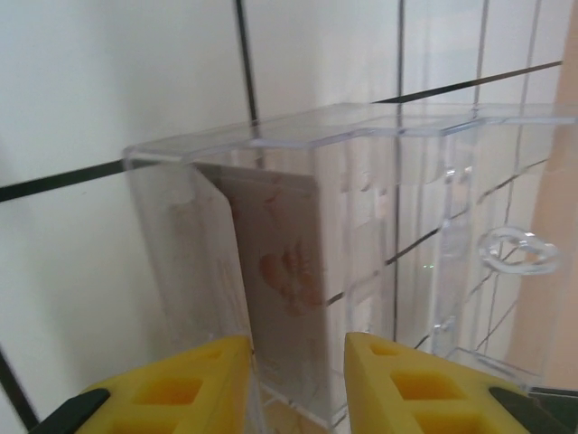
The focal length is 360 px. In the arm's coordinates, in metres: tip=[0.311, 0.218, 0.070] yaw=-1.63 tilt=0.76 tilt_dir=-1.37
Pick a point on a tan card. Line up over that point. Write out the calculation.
Tan card: at (282, 281)
Where the gripper would land: (192, 282)
Offset right in the picture ≈ 0.010 m
Offset up in the picture ≈ 0.011 m
Picture right, in the arm's axes = (cos(yaw), sin(yaw)) = (cos(-1.63), sin(-1.63)) = (-0.059, -0.998)
Picture up, in the arm's axes = (-sin(yaw), cos(yaw)) = (0.998, -0.059)
Move = offset right * picture right + offset up * picture up = 0.010 * (-0.059, -0.998) + 0.011 * (0.998, -0.059) = (0.010, -0.011) m
Target = tip + move = (0.311, 0.218) + (0.010, -0.011) = (0.321, 0.207) m
Distance to move = sqrt(0.010^2 + (-0.011)^2) = 0.015 m
Lined up to begin with (within 0.02 m)? 0.015 < 0.02, so yes
